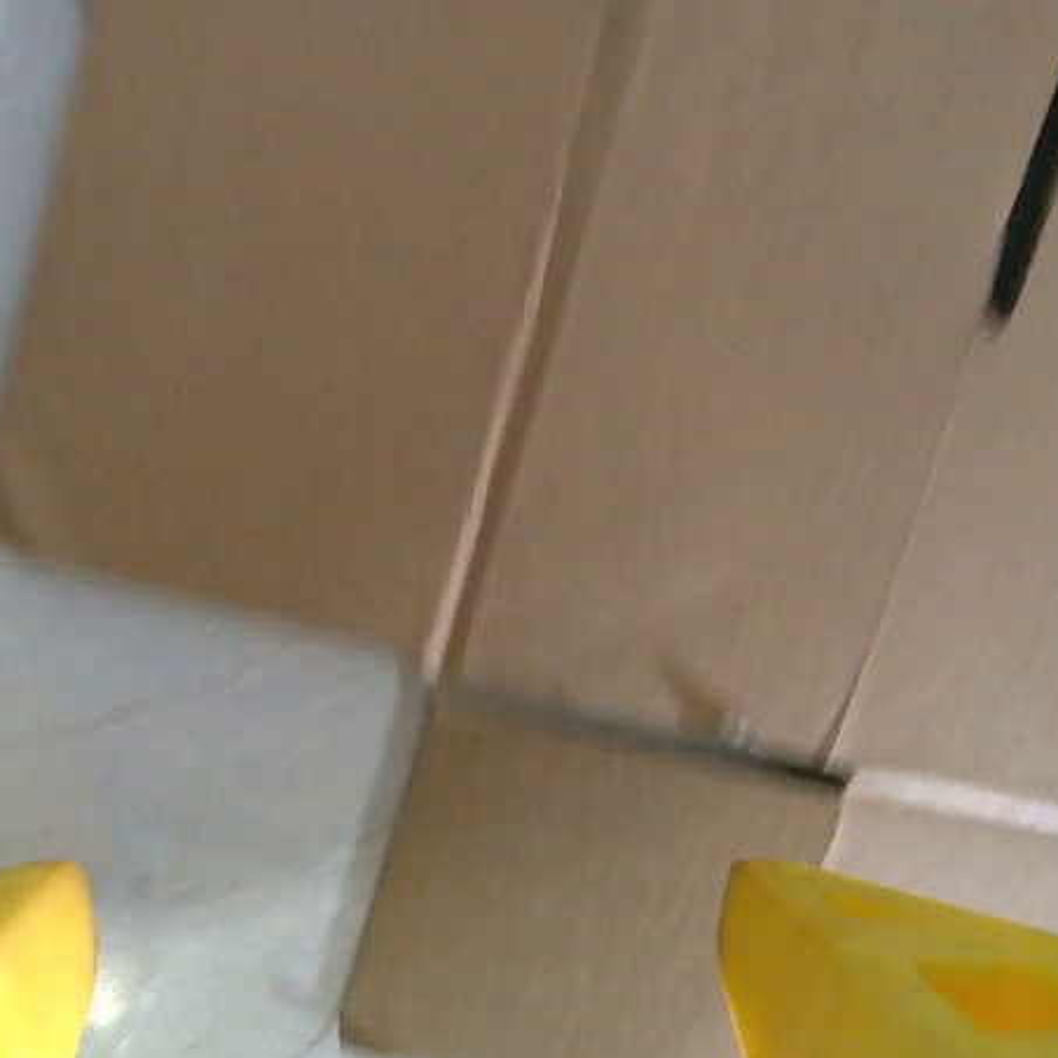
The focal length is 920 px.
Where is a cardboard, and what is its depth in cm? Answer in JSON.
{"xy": [289, 270], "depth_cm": 9.5}
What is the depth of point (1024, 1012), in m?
0.070
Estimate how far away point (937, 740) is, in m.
0.129
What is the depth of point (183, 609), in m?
0.098
